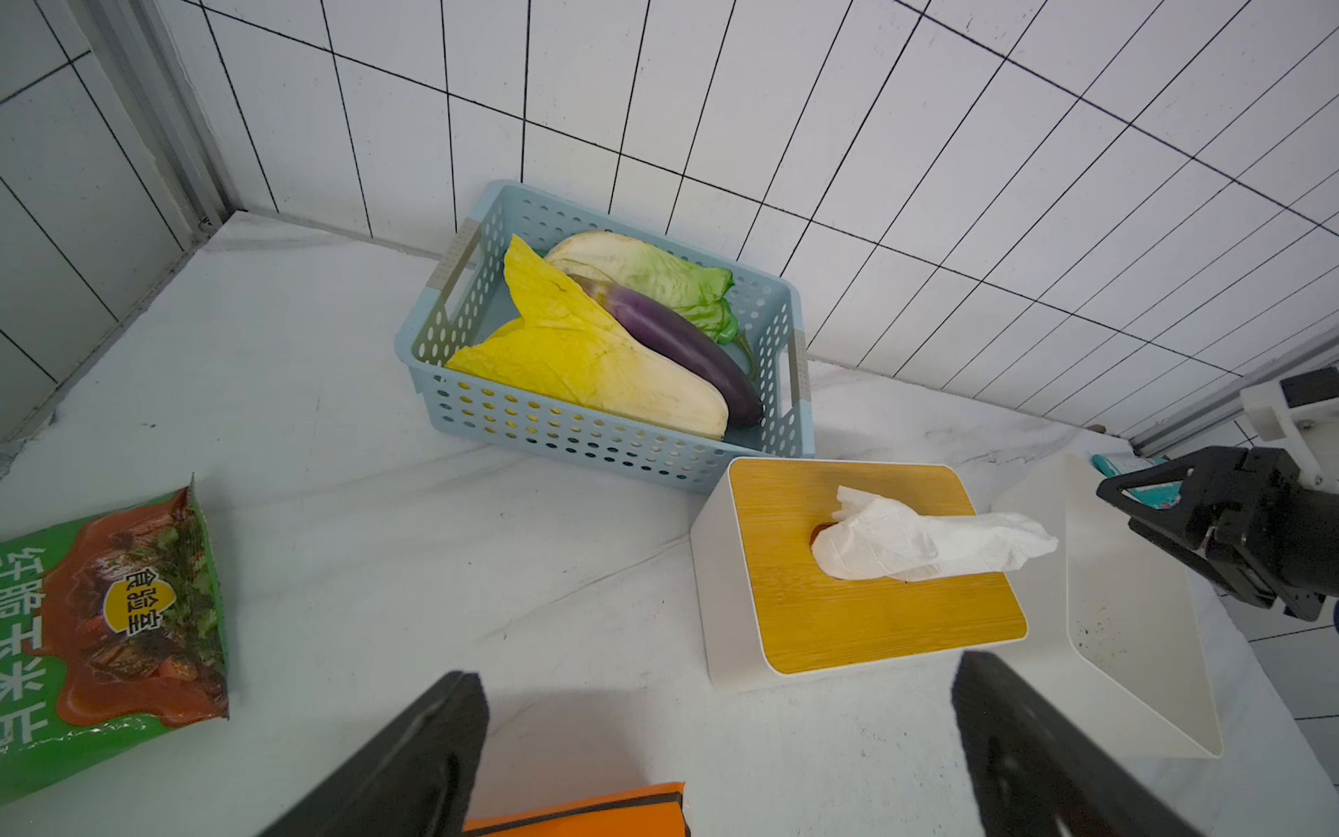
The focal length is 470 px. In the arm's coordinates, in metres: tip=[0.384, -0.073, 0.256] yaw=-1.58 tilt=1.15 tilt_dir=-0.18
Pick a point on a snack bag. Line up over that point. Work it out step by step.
Snack bag: at (141, 556)
Spot straight below the gripper: (550, 762)
Gap right in the image ≈ -0.219 m
Gap up in the image ≈ 0.076 m
Image right, in the arm's axes = (cos(yaw), sin(yaw)) = (cos(-1.58), sin(-1.58)) = (-0.009, -1.000)
Image up, in the arm's axes = (-sin(yaw), cos(yaw)) = (1.000, -0.009)
Move = gap right · image right + gap up · image up = -0.219 · (-0.009, -1.000) + 0.076 · (1.000, -0.009) = (0.078, 0.218) m
Target = tip + move = (0.384, -0.073) + (0.078, 0.218) = (0.462, 0.145) m
Length of the move = √(0.078² + 0.218²) = 0.232 m
Already lined up (within 0.02 m)? 0.232 ≥ 0.02, so no
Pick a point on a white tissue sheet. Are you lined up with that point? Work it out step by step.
White tissue sheet: at (881, 542)
Spot straight below the gripper: (550, 762)
Gap right in the image ≈ 0.150 m
Gap up in the image ≈ 0.093 m
Image right, in the arm's axes = (cos(yaw), sin(yaw)) = (cos(-1.58), sin(-1.58)) = (-0.009, -1.000)
Image up, in the arm's axes = (-sin(yaw), cos(yaw)) = (1.000, -0.009)
Move = gap right · image right + gap up · image up = 0.150 · (-0.009, -1.000) + 0.093 · (1.000, -0.009) = (0.092, -0.151) m
Target = tip + move = (0.384, -0.073) + (0.092, -0.151) = (0.476, -0.224) m
Length of the move = √(0.092² + (-0.151)²) = 0.177 m
Lined up (within 0.02 m)? 0.177 ≥ 0.02, so no
